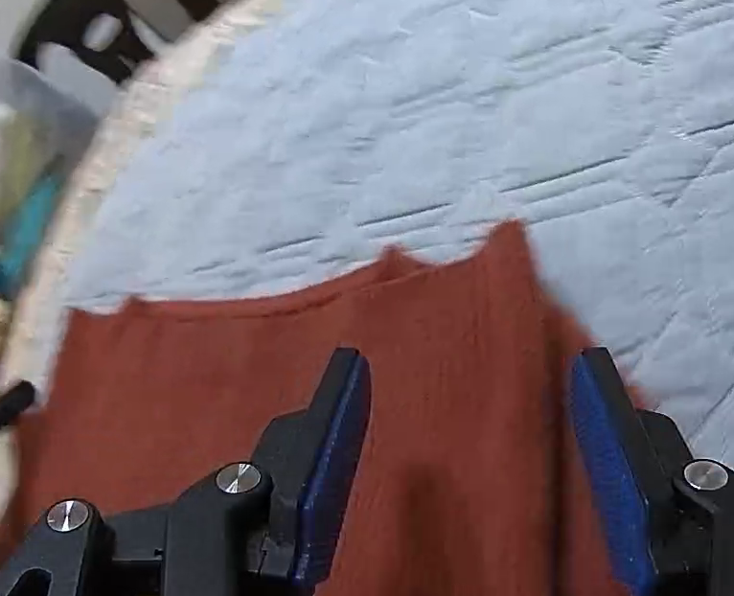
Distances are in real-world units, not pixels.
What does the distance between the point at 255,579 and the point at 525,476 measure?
69 millimetres

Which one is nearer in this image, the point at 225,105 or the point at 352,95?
the point at 352,95

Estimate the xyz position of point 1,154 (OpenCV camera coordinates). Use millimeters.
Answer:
(-556, -187, 744)

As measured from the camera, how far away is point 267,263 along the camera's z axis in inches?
9.65

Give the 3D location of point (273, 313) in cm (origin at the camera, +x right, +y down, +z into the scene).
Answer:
(-3.4, 0.6, 21.5)

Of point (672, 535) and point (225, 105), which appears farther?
point (225, 105)

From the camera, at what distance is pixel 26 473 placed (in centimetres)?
30.6

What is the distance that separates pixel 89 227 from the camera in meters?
0.455

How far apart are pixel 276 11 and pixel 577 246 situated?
0.335m

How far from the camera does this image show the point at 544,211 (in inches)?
6.45

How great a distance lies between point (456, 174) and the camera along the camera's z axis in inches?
7.65

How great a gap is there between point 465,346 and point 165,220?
0.823 feet

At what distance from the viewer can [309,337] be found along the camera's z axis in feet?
0.643

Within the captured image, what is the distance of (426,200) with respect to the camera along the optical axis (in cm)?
19.9

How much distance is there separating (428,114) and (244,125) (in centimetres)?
14.6

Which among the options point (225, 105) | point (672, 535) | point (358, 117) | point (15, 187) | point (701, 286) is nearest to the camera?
point (672, 535)

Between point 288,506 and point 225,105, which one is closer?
point 288,506

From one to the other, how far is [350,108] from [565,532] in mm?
205

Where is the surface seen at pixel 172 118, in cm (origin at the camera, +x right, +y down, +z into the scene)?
(-15.6, -13.4, 43.1)

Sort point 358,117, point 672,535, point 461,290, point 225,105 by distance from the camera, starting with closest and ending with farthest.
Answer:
1. point 672,535
2. point 461,290
3. point 358,117
4. point 225,105

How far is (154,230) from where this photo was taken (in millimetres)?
349

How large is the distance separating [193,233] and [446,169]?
0.163 m

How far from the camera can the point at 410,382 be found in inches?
6.22
